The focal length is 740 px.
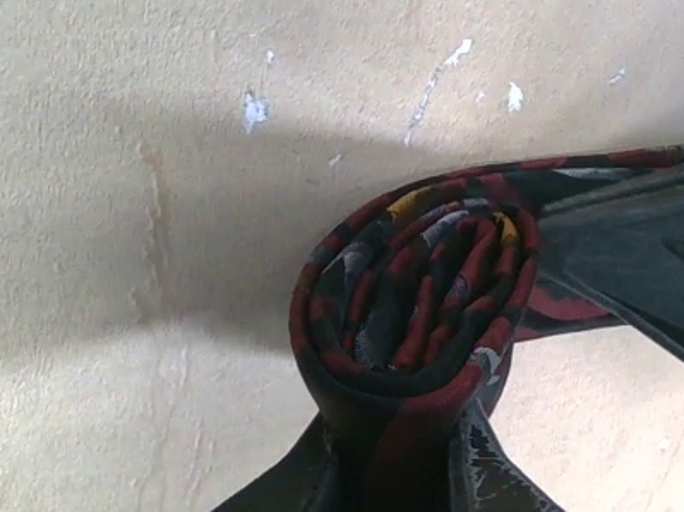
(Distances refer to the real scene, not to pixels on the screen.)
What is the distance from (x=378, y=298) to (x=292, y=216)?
41 mm

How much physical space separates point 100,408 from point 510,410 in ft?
0.40

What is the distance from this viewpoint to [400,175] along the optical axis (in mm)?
188

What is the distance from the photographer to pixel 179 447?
0.19m

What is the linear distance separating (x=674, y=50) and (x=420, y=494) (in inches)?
6.91

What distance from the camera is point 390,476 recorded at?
0.338ft

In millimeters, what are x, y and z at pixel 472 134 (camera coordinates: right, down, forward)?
(35, -32, 192)

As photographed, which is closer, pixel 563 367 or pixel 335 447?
pixel 335 447

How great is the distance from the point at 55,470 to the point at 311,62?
0.357ft

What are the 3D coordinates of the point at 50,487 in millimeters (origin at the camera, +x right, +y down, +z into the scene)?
(-66, 53, 177)

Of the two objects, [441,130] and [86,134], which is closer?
[86,134]

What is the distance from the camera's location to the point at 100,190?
0.16 metres

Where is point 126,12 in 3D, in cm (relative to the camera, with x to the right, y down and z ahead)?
(-4.1, -4.7, 15.1)

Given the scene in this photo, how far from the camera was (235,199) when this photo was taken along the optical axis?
172 millimetres

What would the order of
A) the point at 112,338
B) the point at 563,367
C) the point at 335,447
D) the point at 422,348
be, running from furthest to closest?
1. the point at 563,367
2. the point at 112,338
3. the point at 422,348
4. the point at 335,447

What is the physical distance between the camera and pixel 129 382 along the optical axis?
0.578ft

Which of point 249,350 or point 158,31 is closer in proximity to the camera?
point 158,31

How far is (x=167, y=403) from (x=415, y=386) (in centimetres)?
8.5

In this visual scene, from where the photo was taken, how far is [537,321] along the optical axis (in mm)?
197

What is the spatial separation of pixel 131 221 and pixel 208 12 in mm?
46

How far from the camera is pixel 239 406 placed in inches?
7.49

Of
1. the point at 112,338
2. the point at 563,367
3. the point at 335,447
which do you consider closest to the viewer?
the point at 335,447

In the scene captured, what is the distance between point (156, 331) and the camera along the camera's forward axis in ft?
0.57
